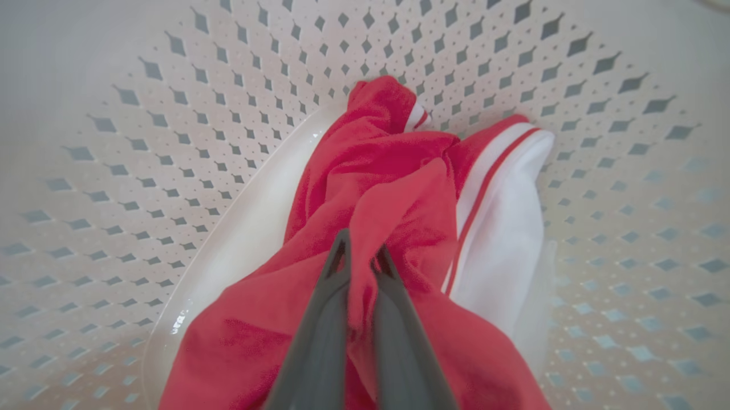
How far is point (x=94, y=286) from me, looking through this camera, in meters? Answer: Around 0.135 meters
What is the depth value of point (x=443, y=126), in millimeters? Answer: Around 153 millimeters
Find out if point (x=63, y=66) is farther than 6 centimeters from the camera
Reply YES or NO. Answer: YES
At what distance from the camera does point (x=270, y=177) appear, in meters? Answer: Around 0.189 meters
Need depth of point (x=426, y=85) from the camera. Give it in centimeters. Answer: Around 13.7 centimeters
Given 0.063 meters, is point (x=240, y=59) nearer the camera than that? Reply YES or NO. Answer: NO
